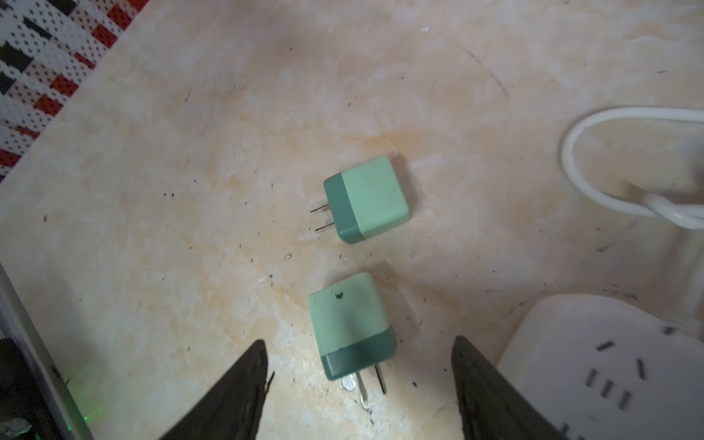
Let me know how far beyond the white power strip at pixel 609,366 the spot at 150,75 sits along the viewing direction. Give it in m.

The gap is 0.157m.

I'd like the distance from the camera to the spot at 492,343. Give it in m.

0.142m, roughly.

In this image, which is closer: the spot at 349,95 or the spot at 547,156?

The closer one is the spot at 547,156.

The spot at 404,330 is how far from the camera in m?

Roughly 0.154m from the viewpoint.

Depth reading at the spot at 274,334 in m?

Estimated at 0.171m.

How far into the scene is the spot at 611,21, counting from the camera in m?

About 0.170m from the camera.

